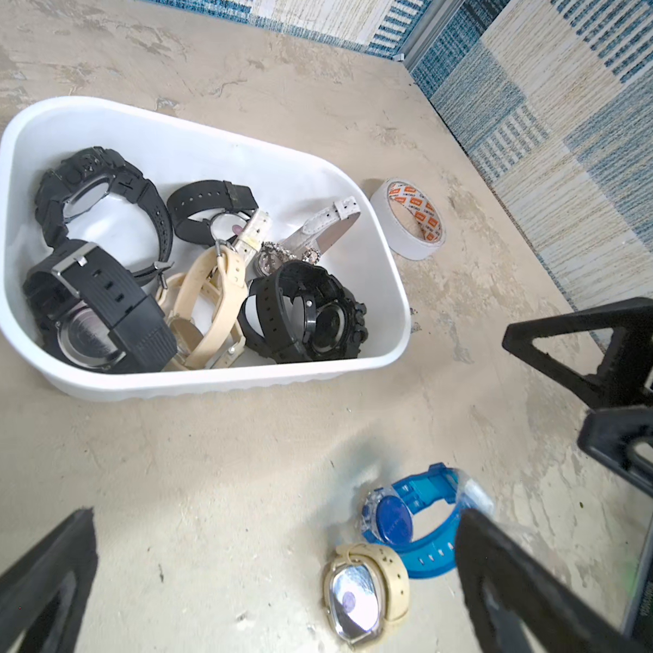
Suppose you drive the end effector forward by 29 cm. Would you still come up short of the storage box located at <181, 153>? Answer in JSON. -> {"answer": false}
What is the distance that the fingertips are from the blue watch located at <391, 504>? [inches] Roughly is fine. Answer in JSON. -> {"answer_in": 7}
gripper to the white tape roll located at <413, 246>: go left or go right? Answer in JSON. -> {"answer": "right"}
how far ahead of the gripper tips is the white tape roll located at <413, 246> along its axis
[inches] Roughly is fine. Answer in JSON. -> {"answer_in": 12}
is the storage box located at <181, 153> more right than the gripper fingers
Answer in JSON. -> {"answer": false}
